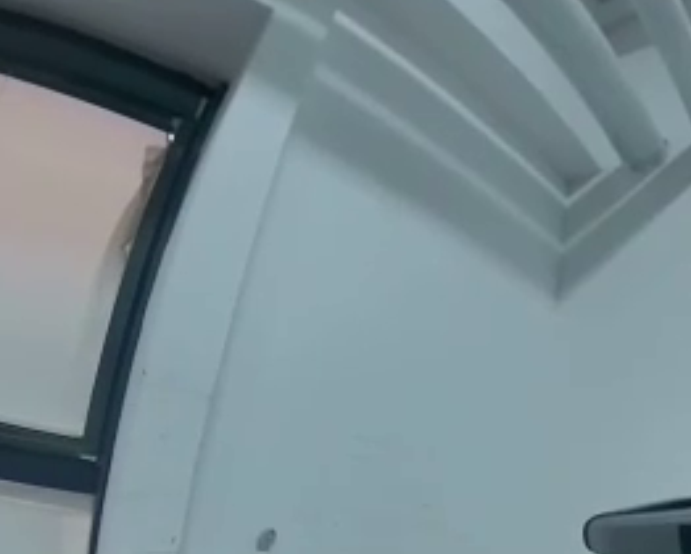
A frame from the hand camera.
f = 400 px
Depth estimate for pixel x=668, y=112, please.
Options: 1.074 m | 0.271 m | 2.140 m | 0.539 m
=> 1.074 m
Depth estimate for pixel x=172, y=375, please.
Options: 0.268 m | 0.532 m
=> 0.532 m
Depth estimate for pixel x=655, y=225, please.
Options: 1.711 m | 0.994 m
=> 0.994 m
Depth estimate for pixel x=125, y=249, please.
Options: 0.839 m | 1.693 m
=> 0.839 m
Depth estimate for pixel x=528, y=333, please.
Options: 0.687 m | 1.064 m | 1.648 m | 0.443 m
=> 1.064 m
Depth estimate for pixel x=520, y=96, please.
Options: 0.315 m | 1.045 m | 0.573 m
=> 1.045 m
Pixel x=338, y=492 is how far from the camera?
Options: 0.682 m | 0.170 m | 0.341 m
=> 0.682 m
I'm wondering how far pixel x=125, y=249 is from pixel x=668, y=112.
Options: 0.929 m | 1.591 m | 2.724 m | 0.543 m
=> 1.591 m
